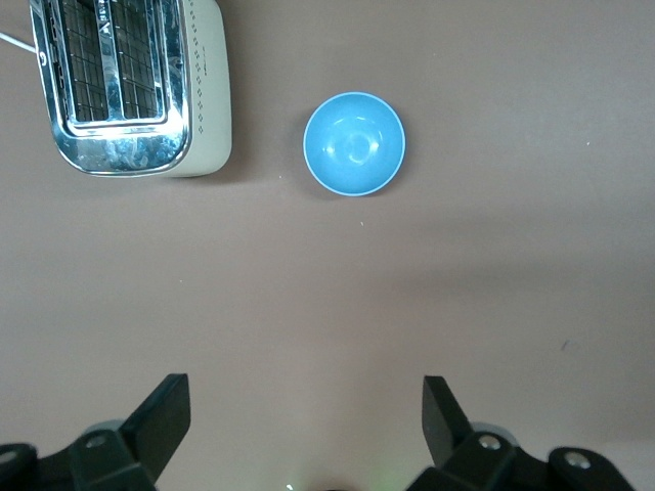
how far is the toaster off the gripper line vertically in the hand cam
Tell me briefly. Target offset 21.8cm up.
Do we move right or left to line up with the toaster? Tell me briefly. Going by the photo, left.
